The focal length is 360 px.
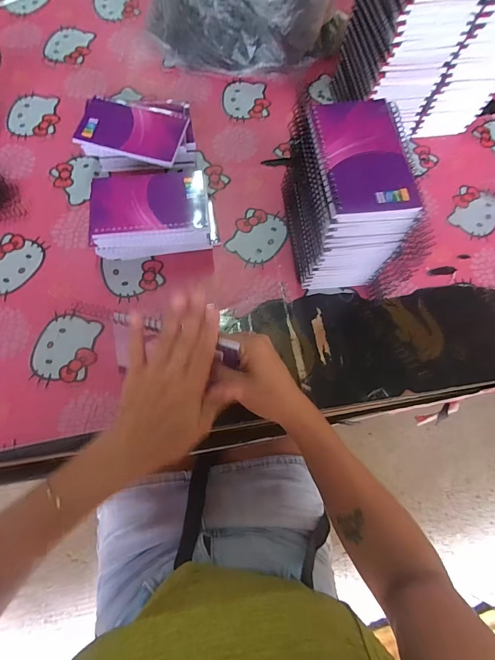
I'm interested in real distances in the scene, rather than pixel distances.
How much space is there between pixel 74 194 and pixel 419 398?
52.7cm

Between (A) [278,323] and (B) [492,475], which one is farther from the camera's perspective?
(B) [492,475]

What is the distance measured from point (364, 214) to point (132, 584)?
510mm

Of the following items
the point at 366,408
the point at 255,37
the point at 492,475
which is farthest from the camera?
the point at 492,475

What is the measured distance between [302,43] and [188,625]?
0.722 metres

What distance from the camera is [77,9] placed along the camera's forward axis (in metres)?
0.636

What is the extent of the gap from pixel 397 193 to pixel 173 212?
24.1cm

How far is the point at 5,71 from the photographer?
1.896ft

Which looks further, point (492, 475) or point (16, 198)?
point (492, 475)

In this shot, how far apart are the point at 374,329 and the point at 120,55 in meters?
0.599

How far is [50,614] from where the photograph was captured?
1.088 m

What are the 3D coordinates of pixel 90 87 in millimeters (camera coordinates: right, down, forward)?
(-246, -381, 571)

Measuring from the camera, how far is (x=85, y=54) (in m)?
0.597

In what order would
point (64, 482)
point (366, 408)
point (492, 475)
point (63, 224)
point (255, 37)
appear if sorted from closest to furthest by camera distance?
point (64, 482), point (366, 408), point (63, 224), point (255, 37), point (492, 475)

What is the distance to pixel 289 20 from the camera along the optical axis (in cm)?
51.4

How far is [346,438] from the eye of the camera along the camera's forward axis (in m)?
1.267

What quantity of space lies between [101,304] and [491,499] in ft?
4.736

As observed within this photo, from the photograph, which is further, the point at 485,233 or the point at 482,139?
the point at 482,139

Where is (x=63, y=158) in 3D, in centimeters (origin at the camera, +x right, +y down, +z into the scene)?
(-26.5, -24.7, 52.5)

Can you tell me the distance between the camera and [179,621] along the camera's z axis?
24.9 centimetres

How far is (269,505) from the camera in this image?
0.515 meters

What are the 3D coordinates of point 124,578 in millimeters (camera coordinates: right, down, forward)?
(-158, 321, 470)

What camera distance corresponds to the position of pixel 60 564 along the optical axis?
1.107 meters
